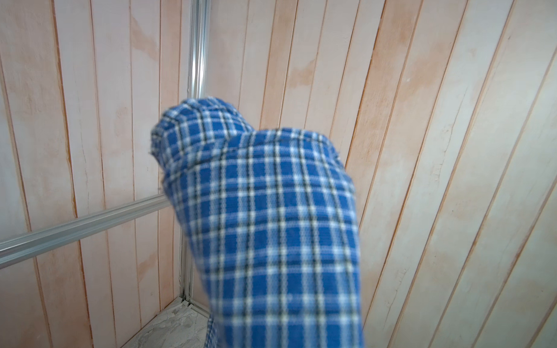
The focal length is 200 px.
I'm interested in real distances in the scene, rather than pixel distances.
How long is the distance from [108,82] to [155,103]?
109 millimetres

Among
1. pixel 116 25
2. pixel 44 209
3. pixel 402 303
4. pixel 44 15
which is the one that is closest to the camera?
pixel 44 15

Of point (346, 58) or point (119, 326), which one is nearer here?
point (346, 58)

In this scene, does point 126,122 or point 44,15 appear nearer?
point 44,15

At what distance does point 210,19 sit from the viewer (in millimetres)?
567

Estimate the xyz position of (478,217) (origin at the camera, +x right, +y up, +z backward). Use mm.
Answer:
(409, -84, -428)

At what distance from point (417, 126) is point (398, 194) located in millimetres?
142

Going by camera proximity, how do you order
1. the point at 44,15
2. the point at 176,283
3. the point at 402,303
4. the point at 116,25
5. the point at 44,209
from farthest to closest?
1. the point at 176,283
2. the point at 402,303
3. the point at 116,25
4. the point at 44,209
5. the point at 44,15

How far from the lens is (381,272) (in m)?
0.51

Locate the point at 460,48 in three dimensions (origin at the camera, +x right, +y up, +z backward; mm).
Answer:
(343, 222, -403)

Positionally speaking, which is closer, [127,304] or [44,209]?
[44,209]

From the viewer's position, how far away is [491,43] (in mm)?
387

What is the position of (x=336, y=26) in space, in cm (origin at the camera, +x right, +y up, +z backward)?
(13.0, 30.8, -46.8)

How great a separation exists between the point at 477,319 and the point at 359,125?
47.6cm

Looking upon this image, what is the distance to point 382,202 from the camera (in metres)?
0.49

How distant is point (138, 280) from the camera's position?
1.803 ft

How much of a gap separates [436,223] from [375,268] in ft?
0.55

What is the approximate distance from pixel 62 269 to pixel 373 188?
683mm

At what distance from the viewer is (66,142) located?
0.36 metres

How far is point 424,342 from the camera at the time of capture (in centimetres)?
50.0

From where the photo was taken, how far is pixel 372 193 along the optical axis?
0.49 m

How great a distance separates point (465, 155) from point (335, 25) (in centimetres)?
37.3

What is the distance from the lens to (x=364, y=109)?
1.549 ft
